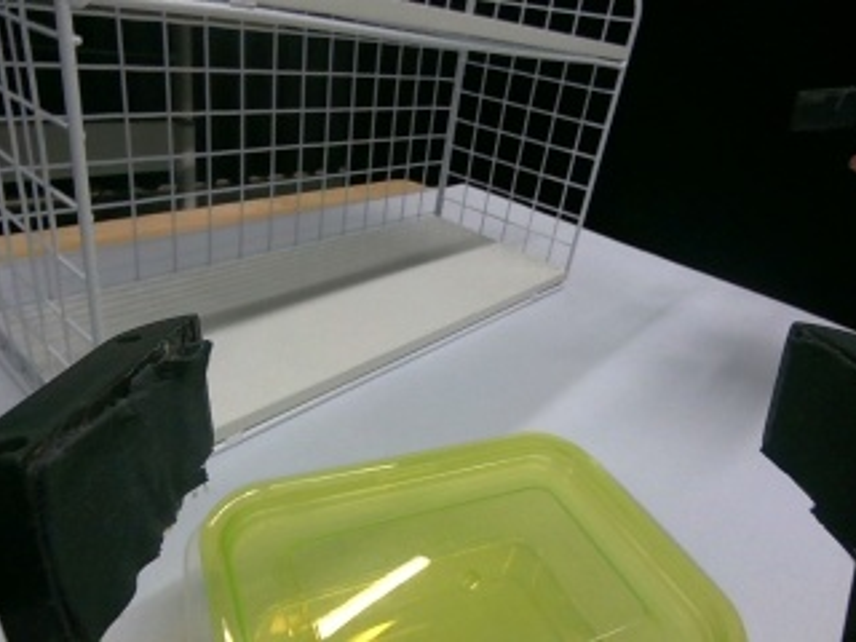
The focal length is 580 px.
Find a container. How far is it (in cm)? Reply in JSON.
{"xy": [466, 555], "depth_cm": 24.3}
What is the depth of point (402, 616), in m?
0.21
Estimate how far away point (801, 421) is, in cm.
8.3
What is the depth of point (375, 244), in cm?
49.9
